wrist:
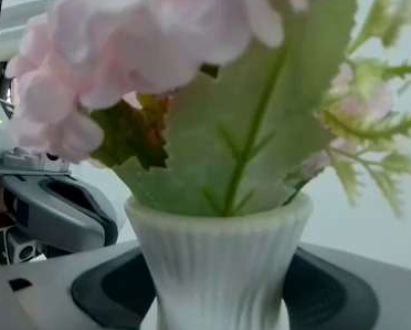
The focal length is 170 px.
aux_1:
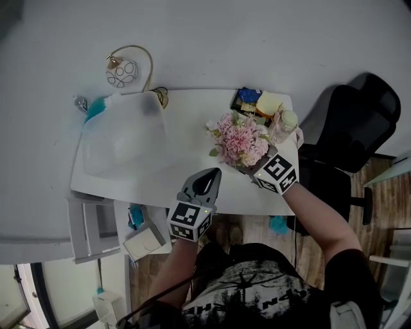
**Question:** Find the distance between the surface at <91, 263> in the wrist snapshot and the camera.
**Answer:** ~5.5 cm

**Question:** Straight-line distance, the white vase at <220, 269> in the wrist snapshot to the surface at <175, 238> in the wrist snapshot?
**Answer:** ~2.0 cm

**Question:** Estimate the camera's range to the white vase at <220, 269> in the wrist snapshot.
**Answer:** ~5.5 cm

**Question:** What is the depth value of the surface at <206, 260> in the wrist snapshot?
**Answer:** ~5.4 cm

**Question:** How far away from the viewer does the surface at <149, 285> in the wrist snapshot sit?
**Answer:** ~7.2 cm

